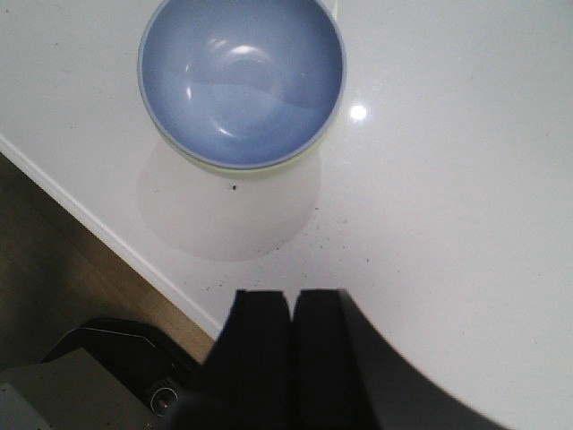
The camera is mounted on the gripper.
Is the spot at 91,57 more distant from the camera than 30 in?
No
For this image, determine the depth of the spot at 559,322.
It's about 12.1 in away.
2 in: is the spot at 267,322 farther than that from the camera?
Yes
How far is the spot at 468,239 from where the picture was taken?
About 12.8 in from the camera.
I'd like to know the distance between the spot at 559,322 and the spot at 268,372.
Around 11.8 in, point to point.
Figure out whether the spot at 311,231 or the spot at 268,372 is nearer the camera.
The closer one is the spot at 268,372.
Along the viewing direction, how far away is the spot at 252,40?
Approximately 13.3 in.
